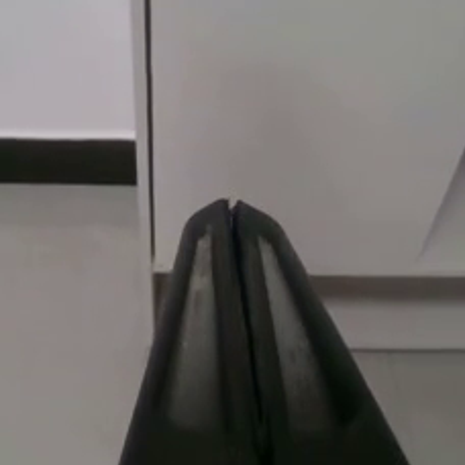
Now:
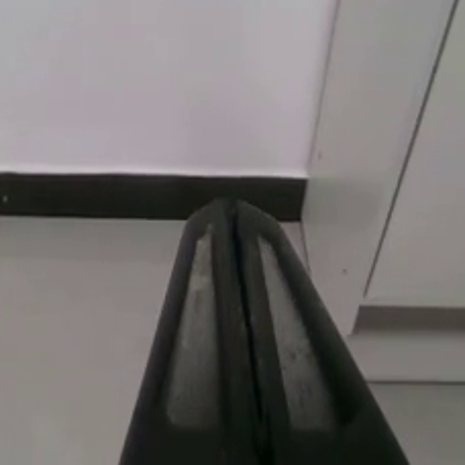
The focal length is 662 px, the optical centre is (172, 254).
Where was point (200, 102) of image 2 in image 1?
[21, 63]
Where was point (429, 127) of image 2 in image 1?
[152, 82]
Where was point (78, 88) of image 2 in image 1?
out of view
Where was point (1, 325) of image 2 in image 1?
out of view
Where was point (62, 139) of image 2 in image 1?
out of view
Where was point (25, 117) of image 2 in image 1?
out of view
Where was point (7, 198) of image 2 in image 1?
out of view
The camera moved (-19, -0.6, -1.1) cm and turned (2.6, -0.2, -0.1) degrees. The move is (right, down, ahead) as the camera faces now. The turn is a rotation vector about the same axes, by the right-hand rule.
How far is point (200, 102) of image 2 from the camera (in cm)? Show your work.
Same point in image 1: (21, 63)
Lens distortion: small
With the camera's turn undone = (21, 63) rotated by (-2.6, 0.2, 0.1) degrees = (26, 95)
Disparity in x = 26 - 200 = -174 px
Pixels from centre = 26 - 172 = -146 px
Depth = (focal length * move right - pixels from centre * move ahead) / disparity = (662 * (-19) - (-146) * (-1.1)) / (-174) = (-12578 - 160.6) / (-174) = -12738.6 / (-174) = 73.2 cm
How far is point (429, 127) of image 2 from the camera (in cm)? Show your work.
Same point in image 1: (152, 82)
Lens distortion: small
With the camera's turn undone = (152, 82) rotated by (-2.6, 0.2, 0.1) degrees = (155, 114)
Disparity in x = 155 - 429 = -274 px
Pixels from centre = 155 - 172 = -17 px
Depth = (focal length * move right - pixels from centre * move ahead) / disparity = (662 * (-19) - (-17) * (-1.1)) / (-274) = (-12578 - 18.7) / (-274) = -12596.7 / (-274) = 46.0 cm
